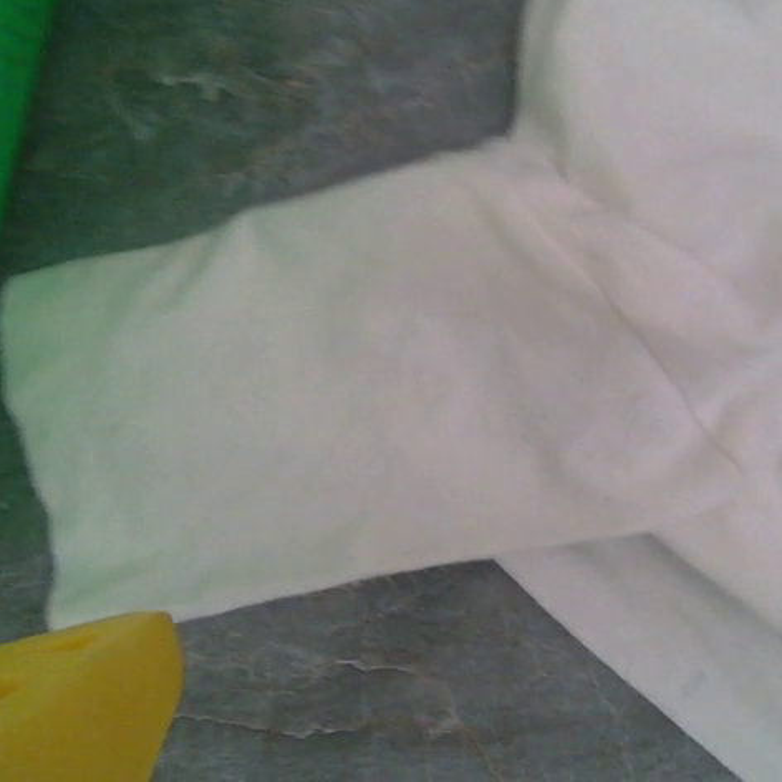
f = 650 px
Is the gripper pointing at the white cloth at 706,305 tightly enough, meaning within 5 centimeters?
No.
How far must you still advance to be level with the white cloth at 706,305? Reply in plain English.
The forward distance from the fingertips along the approach axis to the white cloth at 706,305 is 13.7 centimeters.
